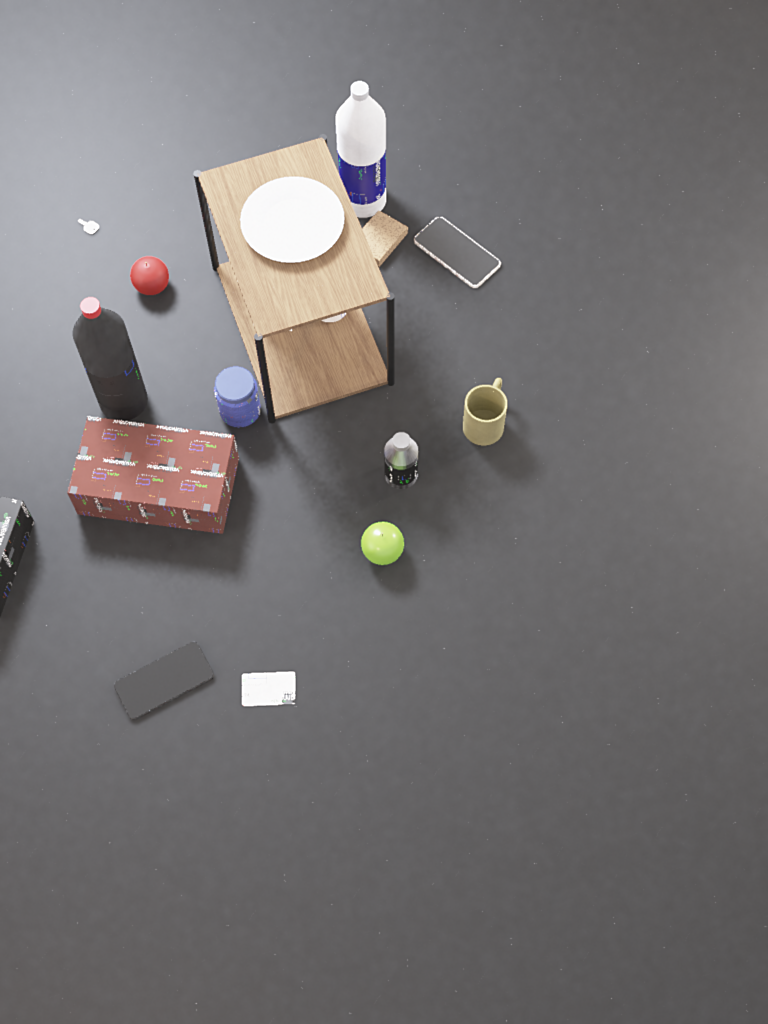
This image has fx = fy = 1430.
How much distance separates the camera from the bottle located at (362,151)?
The camera is 2.6 meters from the bottle located at (362,151).
Estimate the distance from the camera to the box located at (383,235).
About 2.7 meters from the camera.
Compare the depth of the plate located at (292,219) and the point at (411,89); which is closer to the camera?
The plate located at (292,219) is closer to the camera.
